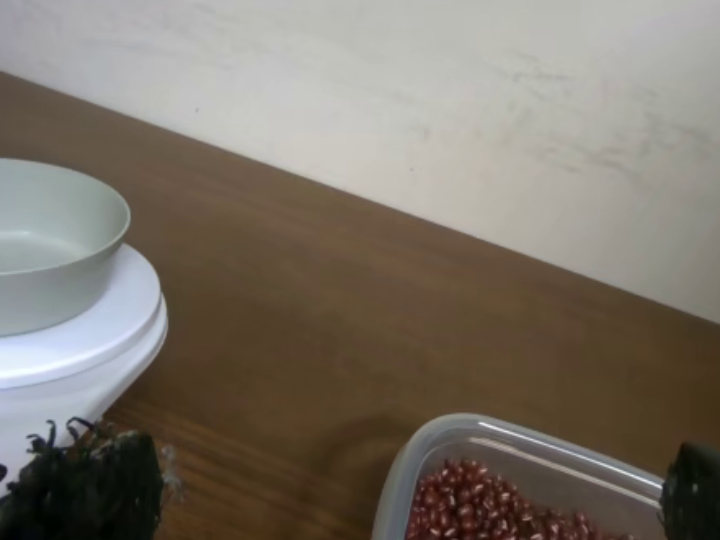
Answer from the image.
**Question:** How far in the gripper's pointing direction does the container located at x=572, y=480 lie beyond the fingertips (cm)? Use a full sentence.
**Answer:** The fingertips would draw level with the container located at x=572, y=480 after a forward move of 12.0 cm.

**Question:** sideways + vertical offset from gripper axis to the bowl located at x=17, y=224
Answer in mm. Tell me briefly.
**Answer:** Shift 243 mm to the left and 35 mm down.

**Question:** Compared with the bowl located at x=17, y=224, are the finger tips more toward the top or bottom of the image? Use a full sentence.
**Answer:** The finger tips are closer to the bottom edge than the bowl located at x=17, y=224.

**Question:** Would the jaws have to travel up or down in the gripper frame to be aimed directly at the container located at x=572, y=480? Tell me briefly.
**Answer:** It's down.

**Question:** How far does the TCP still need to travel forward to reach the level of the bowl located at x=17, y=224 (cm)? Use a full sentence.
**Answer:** Along the tool axis, the bowl located at x=17, y=224 sits beyond the tool tip by 22.4 cm.

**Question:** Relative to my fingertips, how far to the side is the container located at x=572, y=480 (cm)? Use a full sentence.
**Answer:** The off-center distance of the container located at x=572, y=480 from the gripper centerline is 7.3 cm to the right.

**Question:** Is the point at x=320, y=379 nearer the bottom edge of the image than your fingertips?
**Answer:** No.

